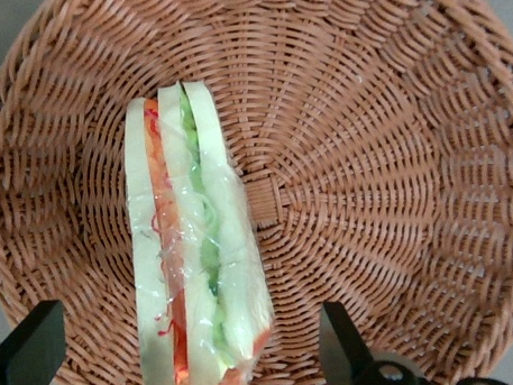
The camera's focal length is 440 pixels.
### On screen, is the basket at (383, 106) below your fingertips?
No

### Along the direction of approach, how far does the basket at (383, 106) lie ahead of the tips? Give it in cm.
9.1cm

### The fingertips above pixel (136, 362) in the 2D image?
Yes

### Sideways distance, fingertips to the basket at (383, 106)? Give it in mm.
Right: 99mm

